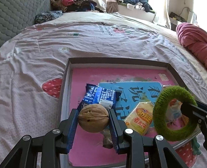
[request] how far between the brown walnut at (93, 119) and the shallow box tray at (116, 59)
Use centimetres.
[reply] About 18.8 cm
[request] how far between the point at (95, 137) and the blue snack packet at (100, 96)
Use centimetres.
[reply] About 6.9 cm
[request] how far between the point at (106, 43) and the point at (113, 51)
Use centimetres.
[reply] About 5.3 cm
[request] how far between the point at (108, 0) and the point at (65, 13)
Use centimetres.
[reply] About 133.9 cm
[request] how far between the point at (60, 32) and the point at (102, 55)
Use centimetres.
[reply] About 27.9 cm
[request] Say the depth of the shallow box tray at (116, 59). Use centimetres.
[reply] About 25.4 cm
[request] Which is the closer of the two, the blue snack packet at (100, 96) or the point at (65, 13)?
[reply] The blue snack packet at (100, 96)
